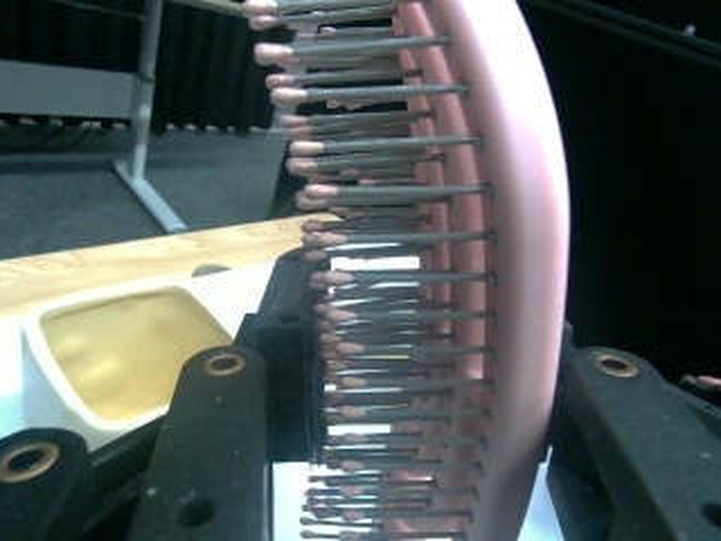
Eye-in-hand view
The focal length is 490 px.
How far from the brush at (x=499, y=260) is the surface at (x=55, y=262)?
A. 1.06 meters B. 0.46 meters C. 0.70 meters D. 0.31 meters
B.
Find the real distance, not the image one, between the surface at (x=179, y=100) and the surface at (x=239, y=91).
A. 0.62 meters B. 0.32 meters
B.
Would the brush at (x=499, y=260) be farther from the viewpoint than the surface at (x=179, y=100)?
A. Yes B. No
B.
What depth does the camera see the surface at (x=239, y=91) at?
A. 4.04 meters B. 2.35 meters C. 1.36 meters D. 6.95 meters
B.
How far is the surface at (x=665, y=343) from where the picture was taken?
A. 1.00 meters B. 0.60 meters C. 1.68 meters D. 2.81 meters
A.
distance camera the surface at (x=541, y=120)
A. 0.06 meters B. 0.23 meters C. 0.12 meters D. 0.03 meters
A.
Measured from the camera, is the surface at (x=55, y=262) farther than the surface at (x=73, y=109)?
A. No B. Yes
A.
